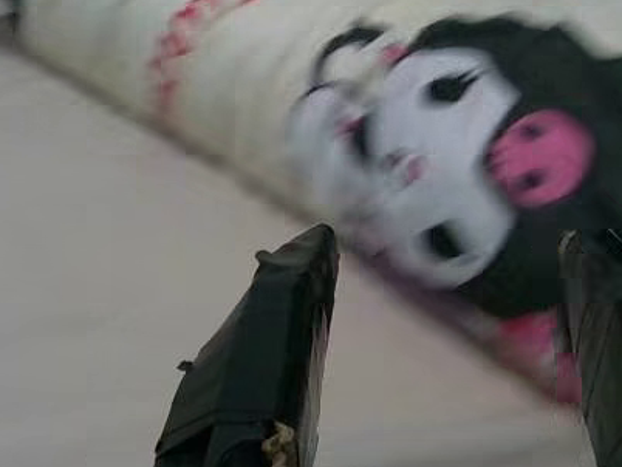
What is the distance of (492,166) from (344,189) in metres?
0.077

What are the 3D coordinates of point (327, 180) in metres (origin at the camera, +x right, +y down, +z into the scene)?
(0.008, -0.026, 0.308)

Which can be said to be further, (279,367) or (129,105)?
(129,105)

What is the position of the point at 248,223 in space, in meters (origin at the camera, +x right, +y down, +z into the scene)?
(-0.033, -0.006, 0.346)

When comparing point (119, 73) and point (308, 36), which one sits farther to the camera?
point (119, 73)

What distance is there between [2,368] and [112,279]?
0.058 meters

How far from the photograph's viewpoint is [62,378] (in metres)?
0.275

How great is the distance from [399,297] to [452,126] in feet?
0.303

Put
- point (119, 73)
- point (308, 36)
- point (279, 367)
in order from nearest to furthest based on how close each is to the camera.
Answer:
point (279, 367) → point (308, 36) → point (119, 73)

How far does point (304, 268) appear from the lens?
8.7cm

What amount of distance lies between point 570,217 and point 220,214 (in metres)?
0.189

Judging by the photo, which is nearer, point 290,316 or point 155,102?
point 290,316

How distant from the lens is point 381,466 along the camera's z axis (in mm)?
260

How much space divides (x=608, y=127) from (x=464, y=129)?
0.190 feet

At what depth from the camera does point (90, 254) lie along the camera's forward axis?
32.6 cm

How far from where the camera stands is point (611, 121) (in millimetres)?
241

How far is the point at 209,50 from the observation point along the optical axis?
1.160ft

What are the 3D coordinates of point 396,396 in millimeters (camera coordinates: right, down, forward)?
(37, 68, 272)

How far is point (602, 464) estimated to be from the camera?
0.086 m

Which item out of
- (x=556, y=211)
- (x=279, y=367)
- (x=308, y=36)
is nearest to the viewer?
(x=279, y=367)

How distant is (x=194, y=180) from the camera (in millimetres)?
375

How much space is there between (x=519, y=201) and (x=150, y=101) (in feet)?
0.830

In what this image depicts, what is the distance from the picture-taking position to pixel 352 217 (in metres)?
0.304
